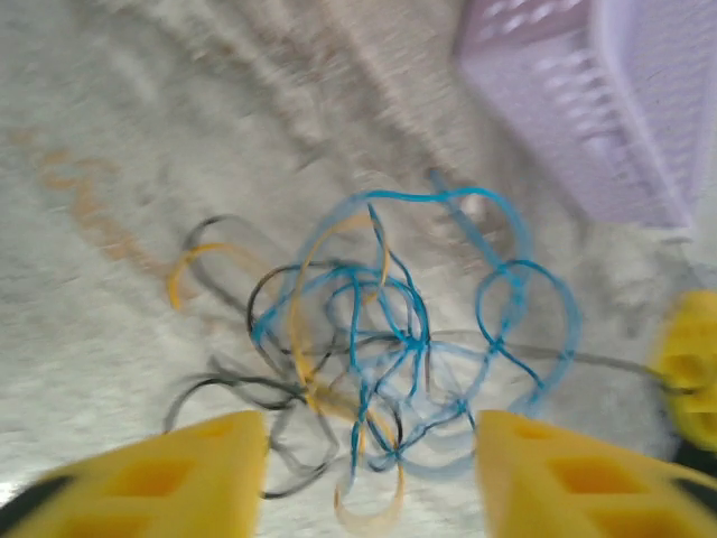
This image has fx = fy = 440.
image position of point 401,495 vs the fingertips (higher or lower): lower
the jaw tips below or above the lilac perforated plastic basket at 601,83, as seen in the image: below
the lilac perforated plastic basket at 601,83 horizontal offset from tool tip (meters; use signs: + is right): 0.112
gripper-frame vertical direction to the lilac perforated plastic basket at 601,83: up
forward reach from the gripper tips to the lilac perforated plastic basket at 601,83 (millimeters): 163
